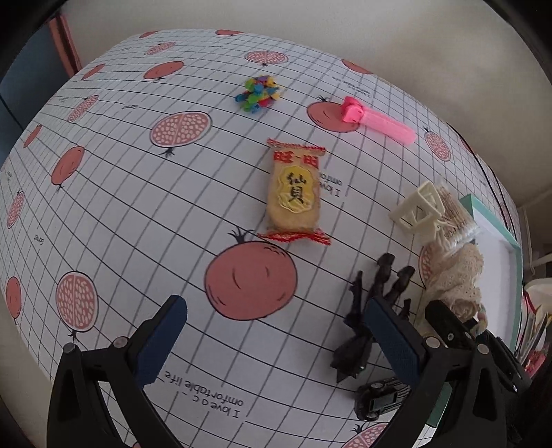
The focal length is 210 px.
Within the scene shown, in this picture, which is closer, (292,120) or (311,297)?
(311,297)

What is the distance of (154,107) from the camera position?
8.13 inches

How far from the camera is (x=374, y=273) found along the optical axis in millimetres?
173

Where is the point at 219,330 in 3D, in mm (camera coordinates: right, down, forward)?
(-41, 71, 146)

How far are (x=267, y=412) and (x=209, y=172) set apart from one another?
0.218 meters

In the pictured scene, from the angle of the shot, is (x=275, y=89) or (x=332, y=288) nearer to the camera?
(x=332, y=288)

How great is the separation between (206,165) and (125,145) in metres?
0.115

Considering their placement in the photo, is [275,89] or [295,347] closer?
[295,347]

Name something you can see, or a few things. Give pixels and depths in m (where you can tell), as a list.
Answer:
- lace cloth [455,276]
- snack packet [293,193]: 0.156 m

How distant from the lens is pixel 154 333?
0.070 metres

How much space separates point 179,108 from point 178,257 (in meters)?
0.186

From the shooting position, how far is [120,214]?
162 millimetres

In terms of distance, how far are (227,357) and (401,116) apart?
39.4cm

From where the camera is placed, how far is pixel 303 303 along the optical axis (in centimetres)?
16.0

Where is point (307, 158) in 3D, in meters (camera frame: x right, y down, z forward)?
(0.028, -0.066, 0.170)

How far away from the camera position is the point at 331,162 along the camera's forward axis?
0.203 meters

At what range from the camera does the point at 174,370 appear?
13.1 centimetres

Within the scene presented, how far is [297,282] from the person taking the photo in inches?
6.45
